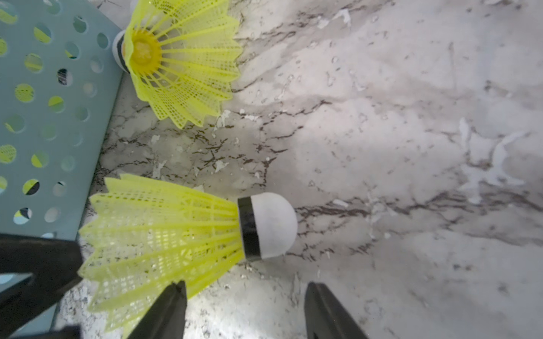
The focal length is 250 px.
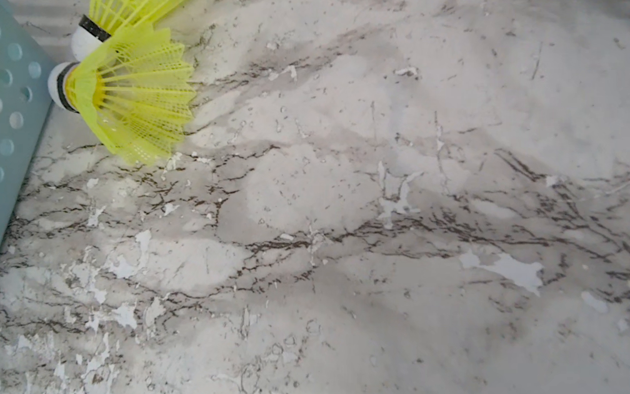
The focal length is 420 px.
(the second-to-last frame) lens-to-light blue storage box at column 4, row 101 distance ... 3.9 inches
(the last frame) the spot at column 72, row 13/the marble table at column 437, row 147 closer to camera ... the marble table at column 437, row 147
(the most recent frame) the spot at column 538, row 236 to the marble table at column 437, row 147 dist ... 2.2 inches
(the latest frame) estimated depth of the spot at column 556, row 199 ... 8.0 inches
